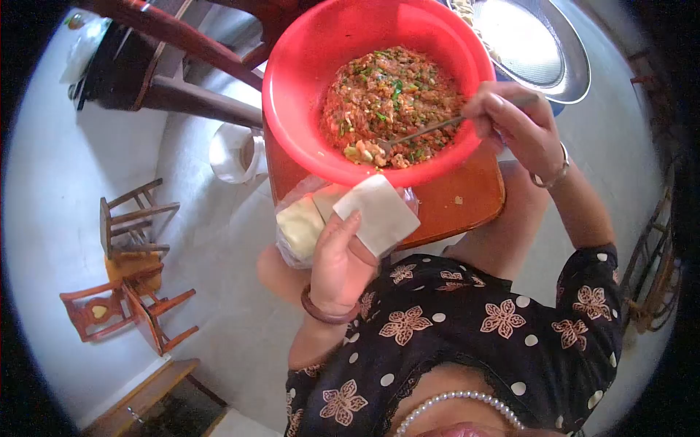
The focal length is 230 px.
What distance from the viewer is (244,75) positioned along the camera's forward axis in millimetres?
350

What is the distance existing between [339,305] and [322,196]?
14.6cm

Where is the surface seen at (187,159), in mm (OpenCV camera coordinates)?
(-933, -325, 1039)

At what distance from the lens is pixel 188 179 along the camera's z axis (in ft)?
3.46

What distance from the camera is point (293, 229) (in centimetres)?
31.7

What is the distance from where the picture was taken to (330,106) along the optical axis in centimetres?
32.3

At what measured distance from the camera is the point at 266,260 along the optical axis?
1.431ft

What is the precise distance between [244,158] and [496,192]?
3.056 feet

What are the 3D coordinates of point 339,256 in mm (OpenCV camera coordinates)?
(-9, 42, 226)

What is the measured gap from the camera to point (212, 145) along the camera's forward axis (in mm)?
718

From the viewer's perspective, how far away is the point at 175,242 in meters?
1.21

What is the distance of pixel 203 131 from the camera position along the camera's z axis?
97.7 cm

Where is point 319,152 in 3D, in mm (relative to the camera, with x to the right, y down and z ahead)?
(-40, -88, 308)

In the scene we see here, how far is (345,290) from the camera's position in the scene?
247 millimetres
